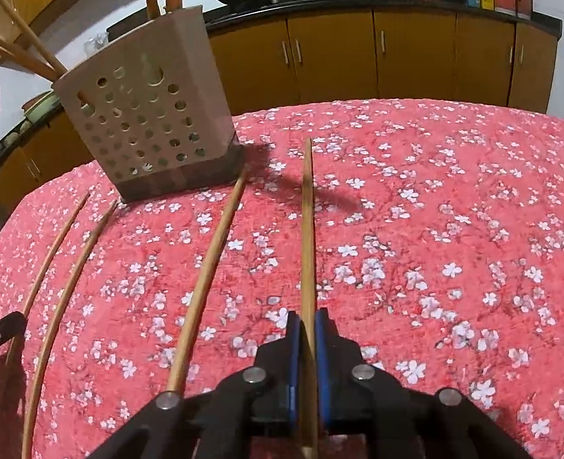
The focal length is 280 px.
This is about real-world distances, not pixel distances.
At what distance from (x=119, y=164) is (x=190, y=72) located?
0.365 feet

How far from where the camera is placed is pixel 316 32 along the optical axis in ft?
3.284

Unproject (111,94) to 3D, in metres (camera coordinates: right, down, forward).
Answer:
(-0.129, -0.103, 0.165)

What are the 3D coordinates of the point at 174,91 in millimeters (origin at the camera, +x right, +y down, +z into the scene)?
(-77, -97, 171)

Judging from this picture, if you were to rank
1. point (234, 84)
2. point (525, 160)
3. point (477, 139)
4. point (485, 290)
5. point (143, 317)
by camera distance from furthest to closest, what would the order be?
point (234, 84)
point (477, 139)
point (525, 160)
point (143, 317)
point (485, 290)

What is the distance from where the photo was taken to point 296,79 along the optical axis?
3.831 ft

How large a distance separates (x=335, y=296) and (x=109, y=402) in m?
0.141

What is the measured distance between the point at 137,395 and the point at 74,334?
8.2cm

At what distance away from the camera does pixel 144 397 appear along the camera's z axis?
11.3cm

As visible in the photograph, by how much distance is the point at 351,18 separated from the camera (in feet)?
3.073

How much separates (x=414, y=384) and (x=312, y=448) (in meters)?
0.050

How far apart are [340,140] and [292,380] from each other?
21.3cm

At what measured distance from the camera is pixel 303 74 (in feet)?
3.781

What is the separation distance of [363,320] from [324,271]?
34 millimetres

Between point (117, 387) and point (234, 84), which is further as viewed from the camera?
point (234, 84)

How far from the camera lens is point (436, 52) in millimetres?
991

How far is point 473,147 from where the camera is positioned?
0.666 ft

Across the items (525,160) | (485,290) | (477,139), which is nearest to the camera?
(485,290)

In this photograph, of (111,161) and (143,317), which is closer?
(143,317)

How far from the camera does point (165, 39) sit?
0.452 feet

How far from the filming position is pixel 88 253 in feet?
0.684

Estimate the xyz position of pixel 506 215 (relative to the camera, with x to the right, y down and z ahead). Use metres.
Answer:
(0.148, -0.013, 0.144)

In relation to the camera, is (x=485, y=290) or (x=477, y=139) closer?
(x=485, y=290)
